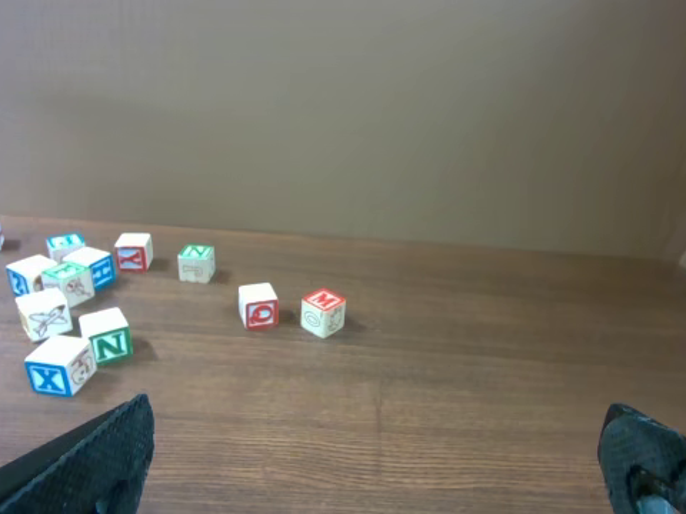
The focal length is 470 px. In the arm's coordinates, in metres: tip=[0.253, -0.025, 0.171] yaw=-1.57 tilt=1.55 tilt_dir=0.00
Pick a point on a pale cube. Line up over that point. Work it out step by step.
Pale cube: at (59, 361)
Where the gripper would land: below the image
Gap right in the image: about -0.204 m
Gap up in the image: about 0.183 m
Image right, in the arm's axes = (cos(yaw), sin(yaw)) = (cos(-1.57), sin(-1.57)) = (0.001, -1.000)
Image up, in the arm's axes = (-sin(yaw), cos(yaw)) = (1.000, 0.001)
Move = gap right * image right + gap up * image up = -0.204 * (0.001, -1.000) + 0.183 * (1.000, 0.001) = (0.183, 0.204) m
New position = tip + move = (0.253, -0.025) + (0.183, 0.204) = (0.436, 0.179) m
Distance to move = sqrt(0.183^2 + 0.204^2) = 0.274 m
Lined up before moving (within 0.02 m)? 0.274 >= 0.02, so no
